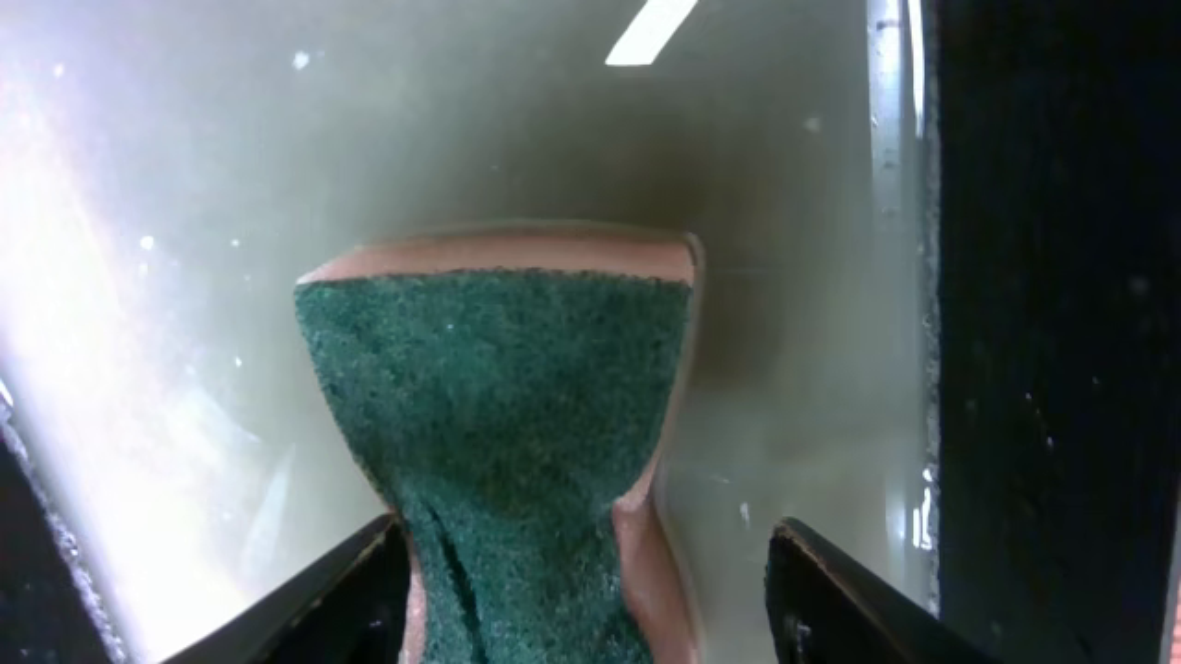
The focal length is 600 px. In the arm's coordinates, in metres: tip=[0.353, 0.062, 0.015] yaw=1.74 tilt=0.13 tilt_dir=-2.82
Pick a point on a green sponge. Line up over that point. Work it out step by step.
Green sponge: at (499, 369)
Spot straight below the gripper: (583, 549)
Gap right in the image: about -0.010 m
Gap up in the image: about 0.034 m
Image right, in the arm's axes = (cos(yaw), sin(yaw)) = (cos(1.74), sin(1.74)) = (-0.168, 0.986)
Image up, in the arm's axes = (-sin(yaw), cos(yaw)) = (-0.986, -0.168)
Move = gap right * image right + gap up * image up = -0.010 * (-0.168, 0.986) + 0.034 * (-0.986, -0.168) = (-0.032, -0.016) m
New position = tip + move = (0.353, 0.062) + (-0.032, -0.016) = (0.321, 0.046) m
Distance to move = sqrt((-0.032)^2 + (-0.016)^2) = 0.036 m
Already lined up (within 0.02 m)? 0.036 >= 0.02, so no
